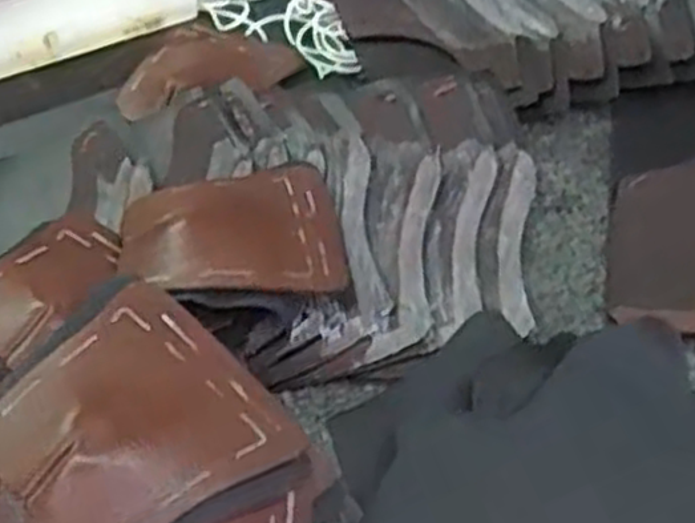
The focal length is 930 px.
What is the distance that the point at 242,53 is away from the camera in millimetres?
480

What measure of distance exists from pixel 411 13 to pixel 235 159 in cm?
14.0

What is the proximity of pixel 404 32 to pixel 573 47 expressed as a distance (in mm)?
81

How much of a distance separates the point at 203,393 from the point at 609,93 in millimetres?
250

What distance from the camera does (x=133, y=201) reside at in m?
0.377

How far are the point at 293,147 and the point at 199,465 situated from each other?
0.174 m

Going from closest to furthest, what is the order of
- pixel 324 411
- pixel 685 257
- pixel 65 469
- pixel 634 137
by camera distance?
1. pixel 65 469
2. pixel 324 411
3. pixel 685 257
4. pixel 634 137

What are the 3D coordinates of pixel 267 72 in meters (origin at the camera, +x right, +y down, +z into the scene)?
(-0.040, -0.093, 0.468)

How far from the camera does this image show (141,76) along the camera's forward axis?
463 mm

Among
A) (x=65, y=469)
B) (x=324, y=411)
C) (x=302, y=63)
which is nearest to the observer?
(x=65, y=469)

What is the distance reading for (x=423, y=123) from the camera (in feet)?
1.367

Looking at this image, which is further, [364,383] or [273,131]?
[273,131]

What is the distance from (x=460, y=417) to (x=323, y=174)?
127mm

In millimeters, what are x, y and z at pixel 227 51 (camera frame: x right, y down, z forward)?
(-62, -107, 478)

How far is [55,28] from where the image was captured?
0.455 m

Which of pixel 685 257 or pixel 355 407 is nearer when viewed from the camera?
pixel 355 407

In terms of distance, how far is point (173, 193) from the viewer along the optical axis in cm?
37.0

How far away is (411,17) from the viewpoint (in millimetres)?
481

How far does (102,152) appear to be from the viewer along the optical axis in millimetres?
401

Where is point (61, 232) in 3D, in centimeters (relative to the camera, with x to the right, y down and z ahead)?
(-10.9, -1.1, 34.9)

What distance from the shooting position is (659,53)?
0.455 meters

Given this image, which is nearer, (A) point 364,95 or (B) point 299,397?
(B) point 299,397

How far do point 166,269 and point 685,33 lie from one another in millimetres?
279
